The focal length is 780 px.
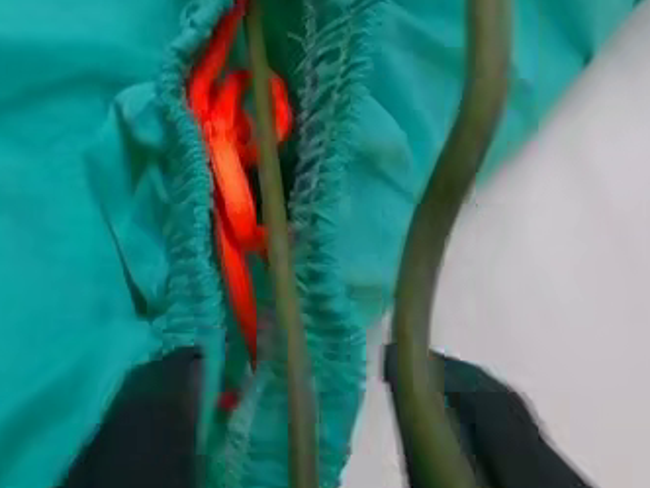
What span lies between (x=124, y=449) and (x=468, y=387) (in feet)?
0.117

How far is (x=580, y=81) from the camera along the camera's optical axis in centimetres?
30.0

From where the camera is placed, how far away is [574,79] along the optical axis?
298 millimetres

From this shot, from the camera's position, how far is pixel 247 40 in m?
0.145

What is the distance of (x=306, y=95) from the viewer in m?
0.137

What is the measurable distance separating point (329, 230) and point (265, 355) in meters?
0.022

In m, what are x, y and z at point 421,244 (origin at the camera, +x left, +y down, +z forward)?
(-0.010, 0.000, 0.083)

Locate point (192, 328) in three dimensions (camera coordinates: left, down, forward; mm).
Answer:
(21, 13, 119)

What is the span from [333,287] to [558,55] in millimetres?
195

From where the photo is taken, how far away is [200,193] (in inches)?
5.04

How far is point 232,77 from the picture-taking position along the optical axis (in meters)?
0.145

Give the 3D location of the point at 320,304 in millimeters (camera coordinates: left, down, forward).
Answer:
(1, 10, 121)

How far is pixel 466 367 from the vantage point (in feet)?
0.276

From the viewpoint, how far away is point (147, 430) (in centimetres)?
7.4

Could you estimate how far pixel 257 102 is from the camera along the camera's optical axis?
0.141 meters
